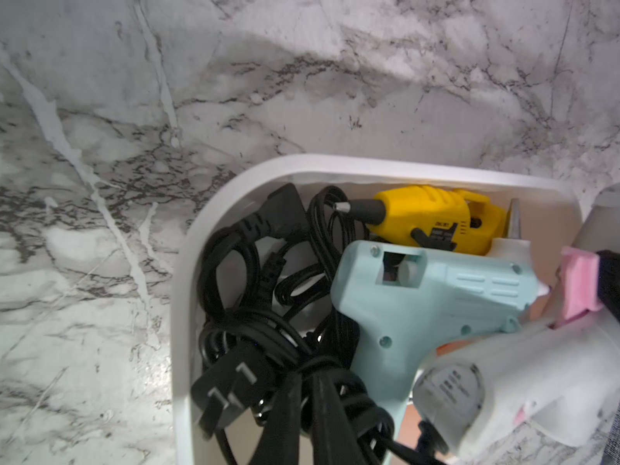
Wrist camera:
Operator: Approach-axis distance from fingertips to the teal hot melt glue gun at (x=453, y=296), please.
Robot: The approach depth from the fingertips to the teal hot melt glue gun at (x=453, y=296) is about 0.026 m.
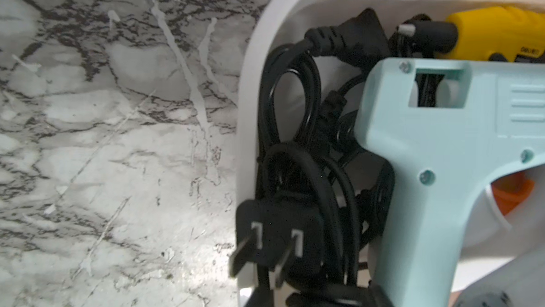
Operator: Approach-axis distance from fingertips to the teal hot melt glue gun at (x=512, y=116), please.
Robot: The approach depth from the fingertips to the teal hot melt glue gun at (x=512, y=116) is about 0.038 m.
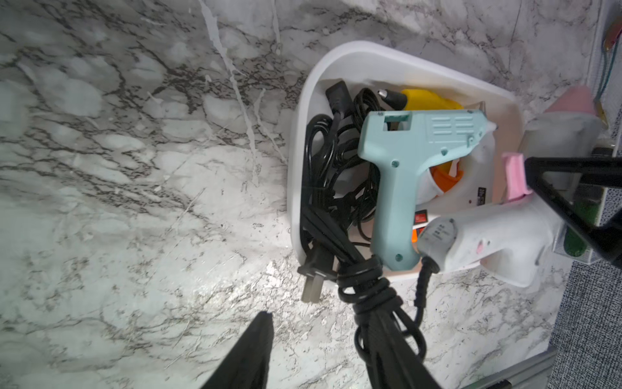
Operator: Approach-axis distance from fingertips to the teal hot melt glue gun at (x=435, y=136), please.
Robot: The approach depth from the fingertips to the teal hot melt glue gun at (x=435, y=136) is about 0.097 m.
